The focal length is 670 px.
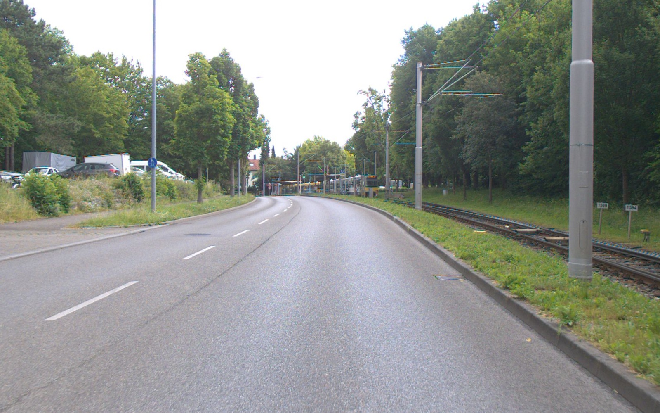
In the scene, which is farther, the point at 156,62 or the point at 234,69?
the point at 234,69

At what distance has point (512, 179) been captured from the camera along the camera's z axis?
5764 cm

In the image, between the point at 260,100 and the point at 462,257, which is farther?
the point at 260,100

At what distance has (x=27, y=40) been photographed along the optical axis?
193 ft

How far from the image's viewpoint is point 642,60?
1110 inches

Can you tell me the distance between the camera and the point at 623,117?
2738 cm

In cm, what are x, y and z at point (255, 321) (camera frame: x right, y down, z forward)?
(-84, 123, 747)

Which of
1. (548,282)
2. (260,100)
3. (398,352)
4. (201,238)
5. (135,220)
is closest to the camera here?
(398,352)

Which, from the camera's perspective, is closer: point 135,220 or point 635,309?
point 635,309

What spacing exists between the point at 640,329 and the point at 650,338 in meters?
0.21

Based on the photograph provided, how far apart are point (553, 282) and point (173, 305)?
16.9 ft

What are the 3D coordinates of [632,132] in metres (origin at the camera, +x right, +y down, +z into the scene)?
(12.57, -2.93, 27.81)

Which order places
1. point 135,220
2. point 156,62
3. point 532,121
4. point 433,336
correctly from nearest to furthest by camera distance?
point 433,336, point 135,220, point 156,62, point 532,121

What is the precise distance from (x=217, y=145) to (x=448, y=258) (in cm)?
2467

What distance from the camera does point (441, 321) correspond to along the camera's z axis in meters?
7.63

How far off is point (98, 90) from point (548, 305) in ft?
232

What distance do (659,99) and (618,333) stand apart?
2422 centimetres

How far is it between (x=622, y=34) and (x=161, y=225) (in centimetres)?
2048

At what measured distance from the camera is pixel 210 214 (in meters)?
32.6

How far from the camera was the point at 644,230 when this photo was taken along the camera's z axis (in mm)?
23429

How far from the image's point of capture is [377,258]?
14.0 meters

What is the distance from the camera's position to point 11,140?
195 ft

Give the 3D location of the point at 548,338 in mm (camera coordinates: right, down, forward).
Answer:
(2234, 1276, 6889)
